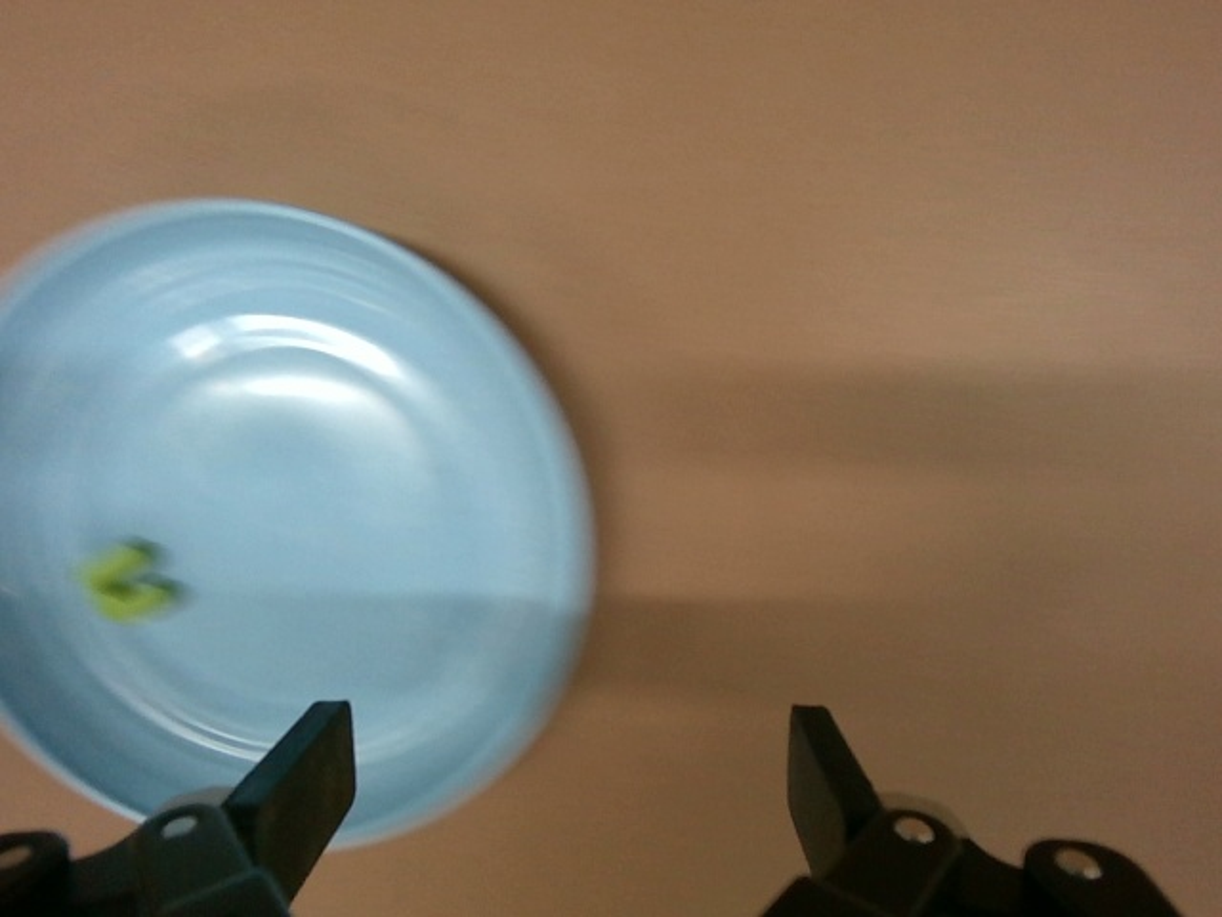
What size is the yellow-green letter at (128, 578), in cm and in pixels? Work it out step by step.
Physical size ≈ 2.5 cm
Edges: (111, 549), (149, 615)
Size in pixels = √((149 - 111)² + (615 - 549)²) = 76 px
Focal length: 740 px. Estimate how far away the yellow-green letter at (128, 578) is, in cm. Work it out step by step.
Distance = focal length · physical size / size in pixels = 740 · 2.5 / 76 = 24.3 cm
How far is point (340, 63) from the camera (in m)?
0.223
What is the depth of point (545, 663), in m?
0.223
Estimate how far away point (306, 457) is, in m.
0.236
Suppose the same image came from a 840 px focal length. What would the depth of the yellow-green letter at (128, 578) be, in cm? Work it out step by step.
Distance = focal length · physical size / size in pixels = 840 · 2.5 / 76 = 27.6 cm
